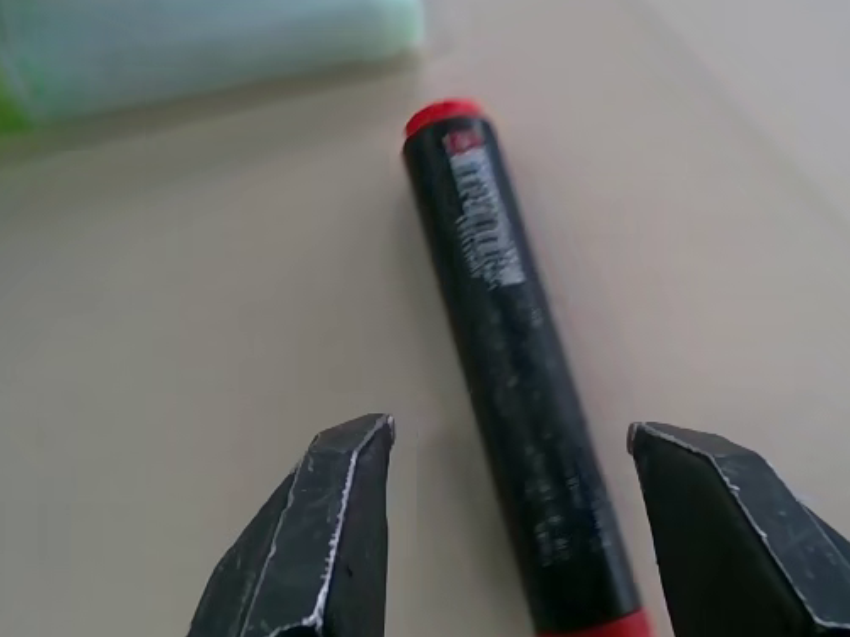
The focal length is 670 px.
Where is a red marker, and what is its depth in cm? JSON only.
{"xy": [517, 385], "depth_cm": 11.8}
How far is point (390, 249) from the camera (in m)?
0.138
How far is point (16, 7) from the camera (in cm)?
12.6
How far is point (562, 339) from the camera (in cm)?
13.1
